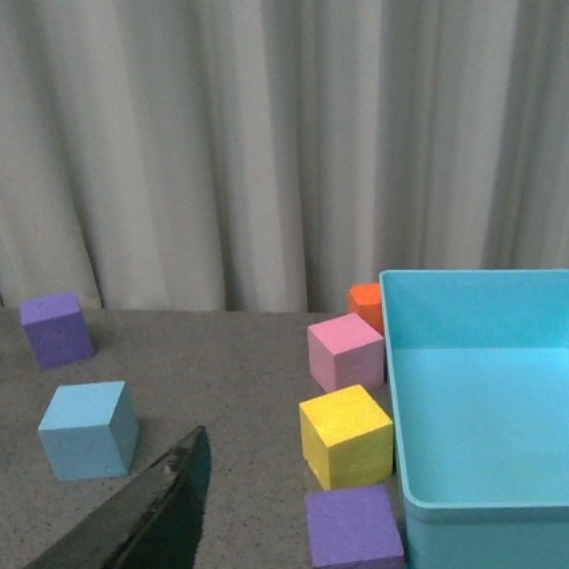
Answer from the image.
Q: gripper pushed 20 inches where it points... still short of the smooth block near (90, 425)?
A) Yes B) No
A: B) No
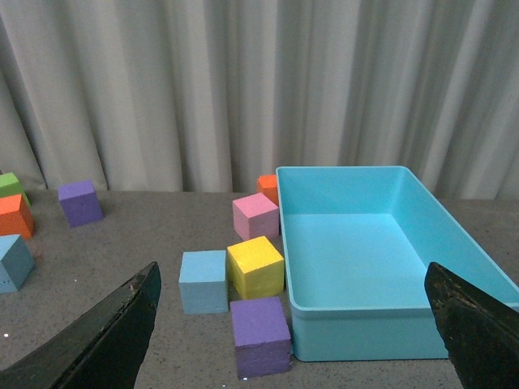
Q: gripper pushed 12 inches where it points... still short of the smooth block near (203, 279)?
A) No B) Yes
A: A) No
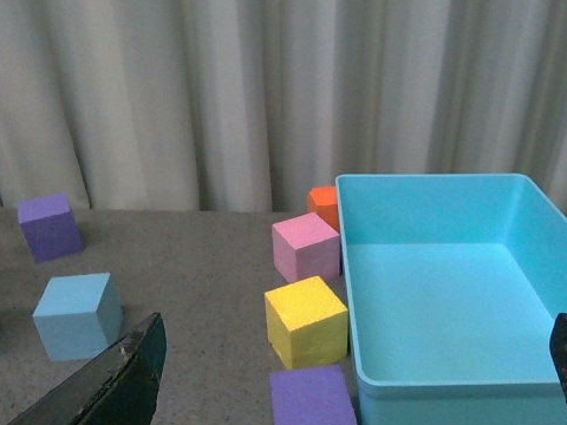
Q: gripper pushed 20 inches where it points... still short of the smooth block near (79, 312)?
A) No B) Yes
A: A) No
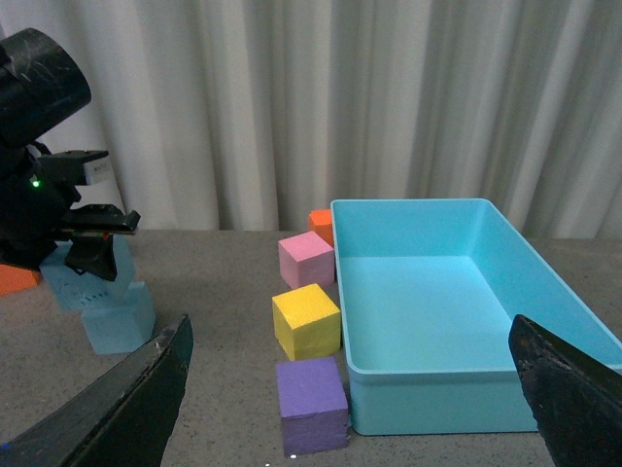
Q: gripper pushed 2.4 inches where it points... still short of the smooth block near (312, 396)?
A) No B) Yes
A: B) Yes
